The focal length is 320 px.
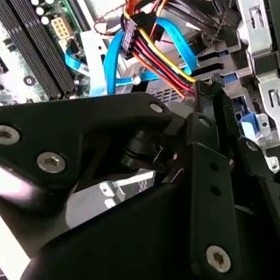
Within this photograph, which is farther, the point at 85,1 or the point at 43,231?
the point at 85,1

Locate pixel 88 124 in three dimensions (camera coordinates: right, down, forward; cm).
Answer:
(-1.4, -0.4, 9.2)

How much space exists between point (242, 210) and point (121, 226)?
0.132 feet

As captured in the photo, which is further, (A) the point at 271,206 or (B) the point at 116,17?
(B) the point at 116,17

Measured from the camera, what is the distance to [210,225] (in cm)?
7.2

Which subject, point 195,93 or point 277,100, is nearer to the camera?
point 195,93

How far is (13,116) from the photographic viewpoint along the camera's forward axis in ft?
0.270

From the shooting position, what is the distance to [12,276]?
0.072 meters

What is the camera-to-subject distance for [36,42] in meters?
0.325

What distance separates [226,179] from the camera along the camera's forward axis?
89 mm

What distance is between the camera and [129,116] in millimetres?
103

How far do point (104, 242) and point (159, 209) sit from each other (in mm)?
18

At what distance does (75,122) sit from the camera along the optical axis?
0.296ft

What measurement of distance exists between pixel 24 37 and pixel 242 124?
23.9 centimetres

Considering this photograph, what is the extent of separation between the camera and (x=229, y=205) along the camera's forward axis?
8.0 cm

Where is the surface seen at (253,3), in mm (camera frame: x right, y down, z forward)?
(54, -66, 144)
